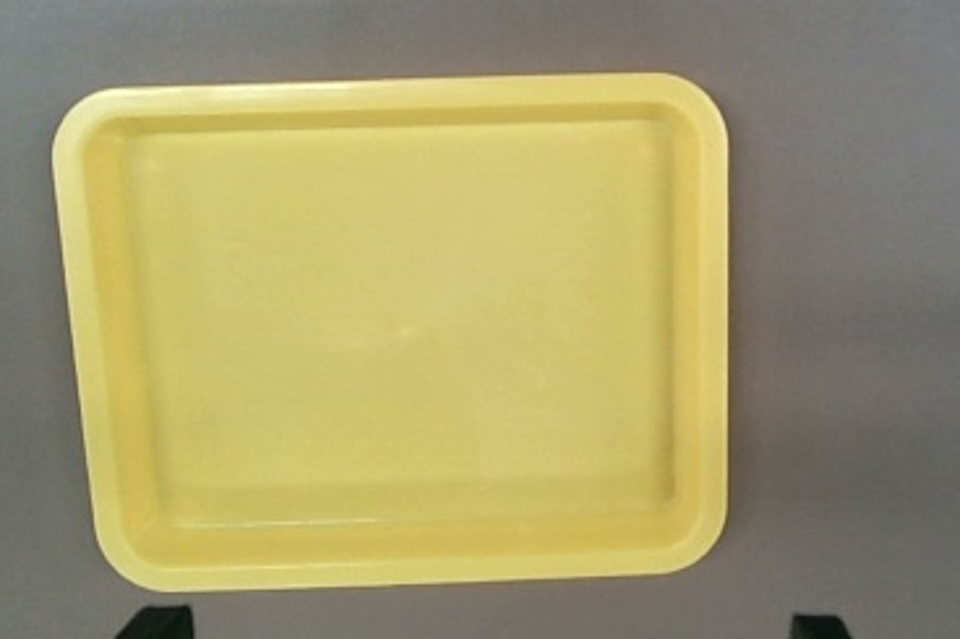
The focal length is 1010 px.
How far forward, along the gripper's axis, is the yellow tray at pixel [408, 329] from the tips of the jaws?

379 millimeters

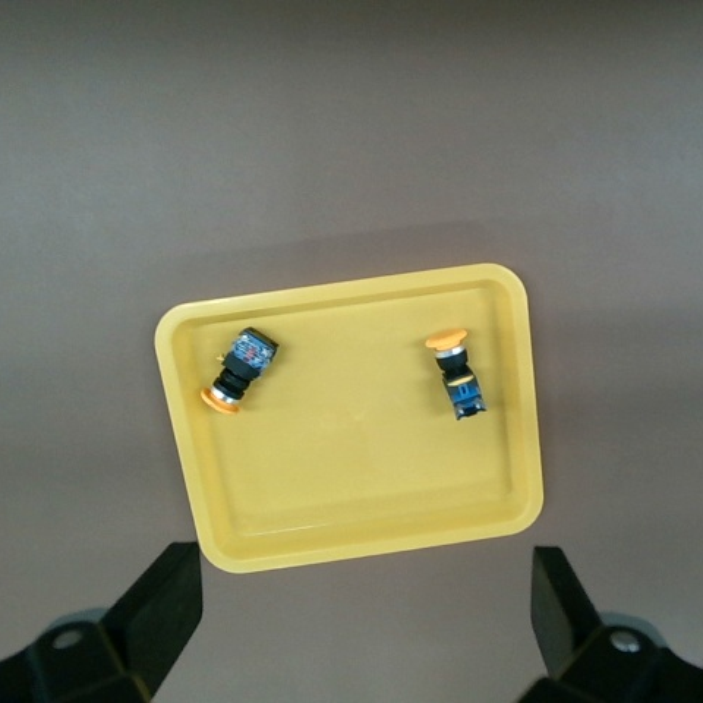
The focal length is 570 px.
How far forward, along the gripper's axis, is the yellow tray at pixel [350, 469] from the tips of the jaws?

388 millimeters

